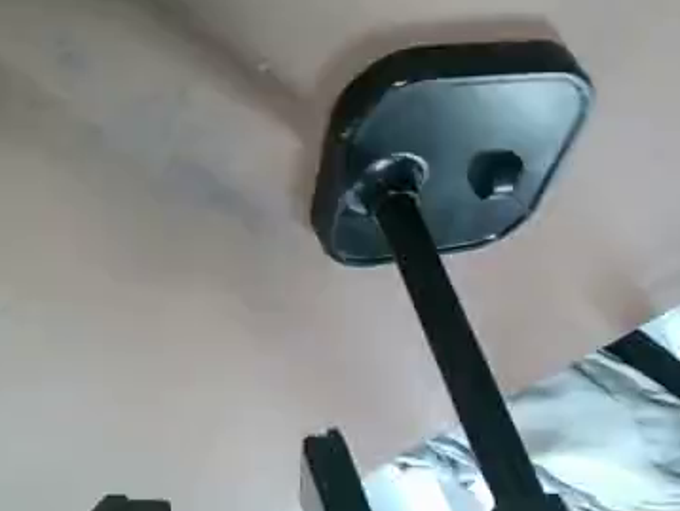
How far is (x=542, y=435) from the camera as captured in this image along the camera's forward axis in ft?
2.526

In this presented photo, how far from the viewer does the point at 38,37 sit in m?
0.236

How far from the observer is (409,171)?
32.5 centimetres

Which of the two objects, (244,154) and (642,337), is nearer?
(244,154)

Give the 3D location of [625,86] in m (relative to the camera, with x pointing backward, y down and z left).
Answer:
(-0.360, -0.084, -0.143)

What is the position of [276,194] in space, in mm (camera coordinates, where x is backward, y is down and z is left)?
(-336, -27, 28)

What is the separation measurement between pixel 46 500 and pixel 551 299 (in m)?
0.386

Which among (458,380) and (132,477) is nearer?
(458,380)

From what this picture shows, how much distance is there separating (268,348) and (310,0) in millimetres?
242

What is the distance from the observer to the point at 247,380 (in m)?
0.473

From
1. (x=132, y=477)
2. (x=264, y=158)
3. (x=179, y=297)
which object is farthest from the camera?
(x=132, y=477)

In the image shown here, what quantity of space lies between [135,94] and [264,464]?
406 millimetres

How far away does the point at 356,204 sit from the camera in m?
0.330

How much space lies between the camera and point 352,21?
271 millimetres

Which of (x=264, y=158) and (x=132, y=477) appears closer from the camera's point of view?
(x=264, y=158)

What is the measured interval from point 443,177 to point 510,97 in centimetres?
4.8

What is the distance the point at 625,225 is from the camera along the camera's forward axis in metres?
0.484

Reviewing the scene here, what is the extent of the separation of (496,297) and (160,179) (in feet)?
0.901

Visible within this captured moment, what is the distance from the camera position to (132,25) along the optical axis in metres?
0.244

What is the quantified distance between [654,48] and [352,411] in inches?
13.84

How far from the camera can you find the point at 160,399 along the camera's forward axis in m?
0.453

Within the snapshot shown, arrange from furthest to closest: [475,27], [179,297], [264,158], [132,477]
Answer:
[132,477] → [179,297] → [264,158] → [475,27]

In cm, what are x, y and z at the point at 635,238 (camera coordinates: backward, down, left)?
(-50.5, -1.2, -20.8)
